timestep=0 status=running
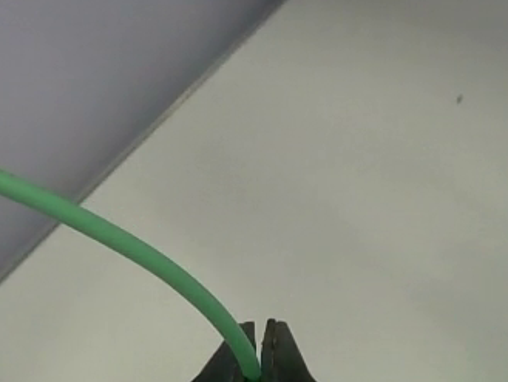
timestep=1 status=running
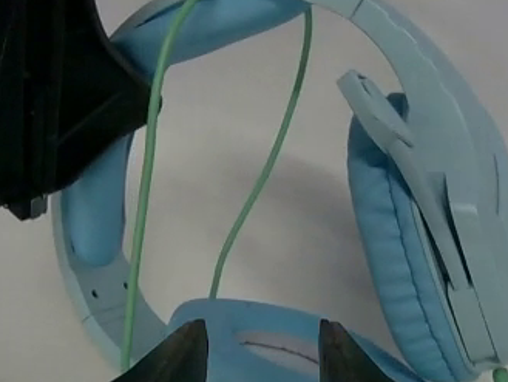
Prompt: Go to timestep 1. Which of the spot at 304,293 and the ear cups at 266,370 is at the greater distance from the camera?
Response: spot at 304,293

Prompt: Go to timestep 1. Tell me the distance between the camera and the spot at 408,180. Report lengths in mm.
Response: 209

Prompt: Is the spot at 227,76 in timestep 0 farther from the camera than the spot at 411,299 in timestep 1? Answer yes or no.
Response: Yes.

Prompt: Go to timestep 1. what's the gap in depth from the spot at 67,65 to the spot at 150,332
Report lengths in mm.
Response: 78

